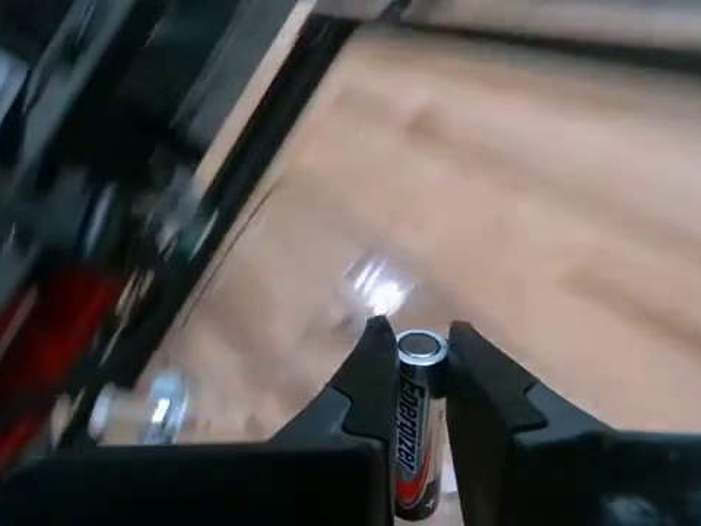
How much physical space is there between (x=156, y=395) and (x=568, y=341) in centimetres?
46.6

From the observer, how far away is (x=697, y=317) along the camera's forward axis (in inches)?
9.55

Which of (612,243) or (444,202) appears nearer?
(612,243)

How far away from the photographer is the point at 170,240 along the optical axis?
645 millimetres

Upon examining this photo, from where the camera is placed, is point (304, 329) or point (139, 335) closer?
point (304, 329)

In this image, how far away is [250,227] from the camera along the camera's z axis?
0.589m

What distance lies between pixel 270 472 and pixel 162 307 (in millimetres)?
650

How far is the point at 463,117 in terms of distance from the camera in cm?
40.7

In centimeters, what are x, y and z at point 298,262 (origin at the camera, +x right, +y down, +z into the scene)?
(-5.3, -0.1, 49.5)

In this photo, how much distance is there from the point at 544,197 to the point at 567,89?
8.7 cm

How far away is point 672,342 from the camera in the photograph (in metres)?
0.246

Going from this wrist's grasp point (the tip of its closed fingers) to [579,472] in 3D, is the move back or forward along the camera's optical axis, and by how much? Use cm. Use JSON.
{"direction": "back", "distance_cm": 6.2}

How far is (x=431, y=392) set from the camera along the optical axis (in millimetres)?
92

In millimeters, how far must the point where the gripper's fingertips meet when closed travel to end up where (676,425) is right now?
207

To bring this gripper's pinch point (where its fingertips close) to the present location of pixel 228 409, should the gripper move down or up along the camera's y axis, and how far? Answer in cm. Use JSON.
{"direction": "down", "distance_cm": 13.1}

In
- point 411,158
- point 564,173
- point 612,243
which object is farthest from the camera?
point 411,158

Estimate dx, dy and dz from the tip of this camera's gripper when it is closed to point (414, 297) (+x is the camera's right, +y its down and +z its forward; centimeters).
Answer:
(3.6, 0.9, 26.8)

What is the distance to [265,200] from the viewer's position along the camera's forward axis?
588 millimetres

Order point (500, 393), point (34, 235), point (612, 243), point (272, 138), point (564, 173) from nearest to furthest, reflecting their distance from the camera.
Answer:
point (500, 393)
point (612, 243)
point (564, 173)
point (34, 235)
point (272, 138)

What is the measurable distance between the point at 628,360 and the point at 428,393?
22.0 cm

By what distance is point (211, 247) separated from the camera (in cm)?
63.0

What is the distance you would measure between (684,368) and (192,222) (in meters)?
0.568

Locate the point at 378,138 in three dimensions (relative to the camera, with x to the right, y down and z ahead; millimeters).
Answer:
(29, -126, 479)

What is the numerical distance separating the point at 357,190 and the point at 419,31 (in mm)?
180

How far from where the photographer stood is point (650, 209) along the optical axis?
278mm

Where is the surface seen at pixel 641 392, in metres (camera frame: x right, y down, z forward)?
(0.158, 0.070, 0.249)
